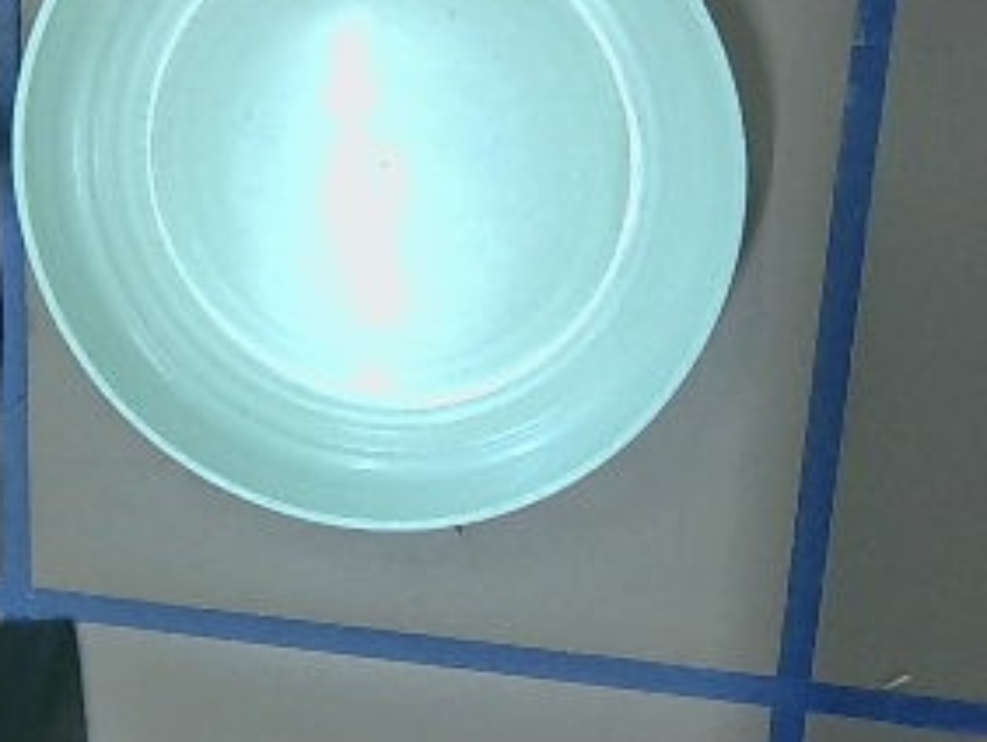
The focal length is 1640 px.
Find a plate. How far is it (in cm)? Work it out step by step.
Pixel: (383, 141)
Opposite edges: (15, 162), (743, 162)
Apparent size = 743 − 15 = 728 px
Actual size ≈ 19.4 cm
Distance from the camera = focal length × actual size / apparent size = 1640 × 19.4 / 728 = 43.7 cm
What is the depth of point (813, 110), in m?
0.433
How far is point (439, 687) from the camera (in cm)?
49.4
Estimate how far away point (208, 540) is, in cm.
49.3
